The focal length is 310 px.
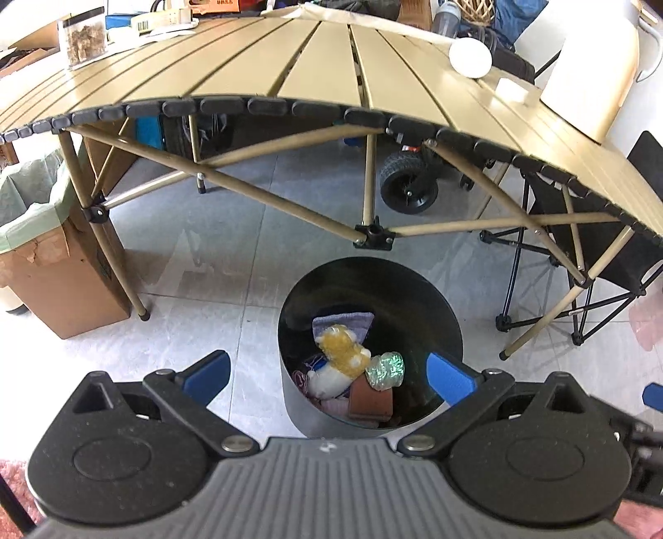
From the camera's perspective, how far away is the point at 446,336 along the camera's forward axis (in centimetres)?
37.5

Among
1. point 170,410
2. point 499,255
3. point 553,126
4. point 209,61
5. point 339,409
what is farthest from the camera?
point 499,255

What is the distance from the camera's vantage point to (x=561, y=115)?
0.354 meters

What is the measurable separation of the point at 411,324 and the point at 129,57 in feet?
1.819

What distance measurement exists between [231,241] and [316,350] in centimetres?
37.4

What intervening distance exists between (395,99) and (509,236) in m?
0.891

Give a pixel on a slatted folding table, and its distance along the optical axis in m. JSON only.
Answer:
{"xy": [314, 71], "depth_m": 0.218}

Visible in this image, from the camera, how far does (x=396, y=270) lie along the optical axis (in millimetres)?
408

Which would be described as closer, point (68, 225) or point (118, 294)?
point (68, 225)

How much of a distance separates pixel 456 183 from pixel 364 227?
0.872 metres

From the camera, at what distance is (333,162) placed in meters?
1.013

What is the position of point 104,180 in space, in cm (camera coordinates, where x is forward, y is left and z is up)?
(36.4, 34.8, 14.9)

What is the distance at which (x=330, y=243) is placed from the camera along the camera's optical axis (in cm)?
78.5

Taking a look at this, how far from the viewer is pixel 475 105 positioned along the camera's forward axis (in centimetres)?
23.7

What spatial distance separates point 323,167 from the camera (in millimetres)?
987

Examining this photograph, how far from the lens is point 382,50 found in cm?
33.0

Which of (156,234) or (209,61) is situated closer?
(209,61)

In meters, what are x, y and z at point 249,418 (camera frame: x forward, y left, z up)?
(0.508, 0.148, -0.257)
